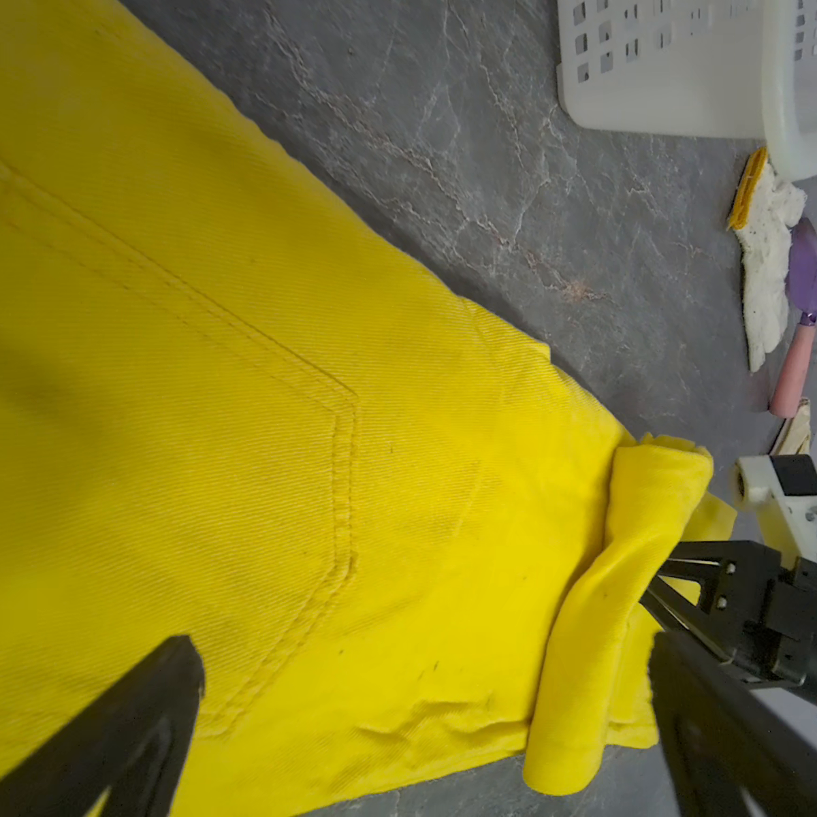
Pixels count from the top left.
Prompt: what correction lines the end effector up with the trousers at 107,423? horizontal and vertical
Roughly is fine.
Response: 3 in left / 1 in up.

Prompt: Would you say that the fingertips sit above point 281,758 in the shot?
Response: Yes.

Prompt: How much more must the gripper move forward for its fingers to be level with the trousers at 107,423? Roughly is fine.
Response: 2 in.

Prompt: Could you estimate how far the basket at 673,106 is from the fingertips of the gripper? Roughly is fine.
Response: 8 in.

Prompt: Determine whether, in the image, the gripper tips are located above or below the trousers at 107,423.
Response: Below.

